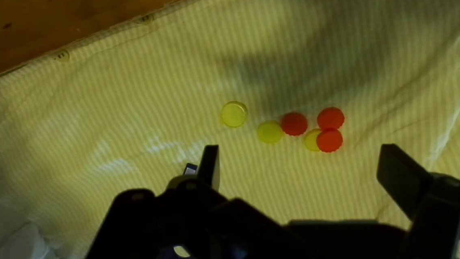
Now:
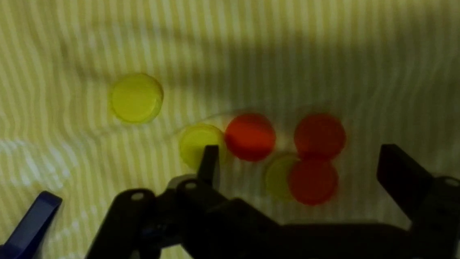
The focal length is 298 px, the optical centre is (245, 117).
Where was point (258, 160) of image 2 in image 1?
[299, 134]
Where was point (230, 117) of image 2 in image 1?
[283, 115]
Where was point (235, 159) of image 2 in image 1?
[287, 136]
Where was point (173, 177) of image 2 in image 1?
[255, 148]
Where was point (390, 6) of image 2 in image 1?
[361, 52]
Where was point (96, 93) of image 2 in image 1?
[213, 114]
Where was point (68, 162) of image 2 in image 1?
[200, 148]
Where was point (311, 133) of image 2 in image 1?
[325, 118]
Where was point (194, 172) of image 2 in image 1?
[266, 144]
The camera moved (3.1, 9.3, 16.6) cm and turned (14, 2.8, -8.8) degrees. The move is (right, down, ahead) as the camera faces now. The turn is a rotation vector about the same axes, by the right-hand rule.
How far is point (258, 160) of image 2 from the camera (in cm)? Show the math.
In image 1: (299, 134)
Lens distortion: small
Corrected for the turn = (299, 134) rotated by (-14, -2.8, 8.8) degrees = (277, 216)
Shift in y = 216 - 160 = 56 px
Pixels from centre = 216 - 117 = 99 px
Depth = (focal length · move down - pixels from centre · move ahead) / shift = (298 · 9.3 - 99 · 16.6) / 56 = (2771.4 - 1643.4) / 56 = 1128 / 56 = 20.1 cm
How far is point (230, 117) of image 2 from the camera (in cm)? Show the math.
In image 1: (283, 115)
Lens distortion: small
Corrected for the turn = (283, 115) rotated by (-14, -2.8, 8.8) degrees = (263, 194)
Shift in y = 194 - 117 = 77 px
Pixels from centre = 194 - 117 = 77 px
Depth = (focal length · move down - pixels from centre · move ahead) / shift = (298 · 9.3 - 77 · 16.6) / 77 = (2771.4 - 1278.2) / 77 = 1493.2 / 77 = 19.4 cm
